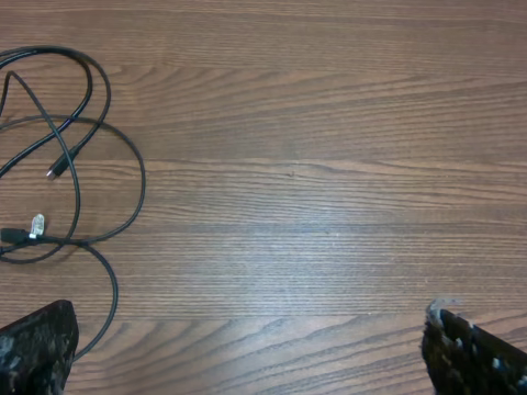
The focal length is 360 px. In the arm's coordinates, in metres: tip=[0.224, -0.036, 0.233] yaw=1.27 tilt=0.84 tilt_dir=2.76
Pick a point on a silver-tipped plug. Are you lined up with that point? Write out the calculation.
Silver-tipped plug: at (38, 226)
Where the gripper would land if it went straight down: (228, 336)
Error right in the picture ≈ -0.178 m
Error up in the picture ≈ 0.092 m
Picture right, in the arm's axes = (cos(yaw), sin(yaw)) = (cos(1.27), sin(1.27)) = (0.296, 0.955)
Picture up, in the arm's axes = (-sin(yaw), cos(yaw)) = (-0.955, 0.296)
Move = error right × picture right + error up × picture up = -0.178 × (0.296, 0.955) + 0.092 × (-0.955, 0.296) = (-0.141, -0.143) m
Goal = tip + move = (0.224, -0.036) + (-0.141, -0.143) = (0.083, -0.179) m
Length of the move = √((-0.141)² + (-0.143)²) = 0.201 m
Lined up (within 0.02 m)? 0.201 ≥ 0.02, so no
